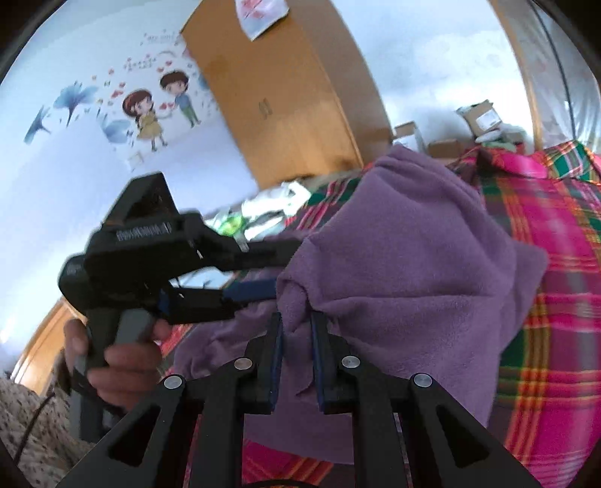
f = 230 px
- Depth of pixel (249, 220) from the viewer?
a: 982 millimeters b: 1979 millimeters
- a
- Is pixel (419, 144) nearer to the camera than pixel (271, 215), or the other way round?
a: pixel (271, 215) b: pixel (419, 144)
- a
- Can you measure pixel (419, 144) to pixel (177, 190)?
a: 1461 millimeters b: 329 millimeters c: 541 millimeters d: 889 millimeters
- a
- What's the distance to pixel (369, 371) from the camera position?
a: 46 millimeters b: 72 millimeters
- b
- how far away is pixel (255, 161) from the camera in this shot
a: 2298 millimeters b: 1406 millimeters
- b
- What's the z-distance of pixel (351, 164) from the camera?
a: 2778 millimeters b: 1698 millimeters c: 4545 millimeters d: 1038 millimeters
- d
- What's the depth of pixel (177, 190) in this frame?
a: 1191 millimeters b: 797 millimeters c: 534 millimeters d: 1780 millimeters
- a
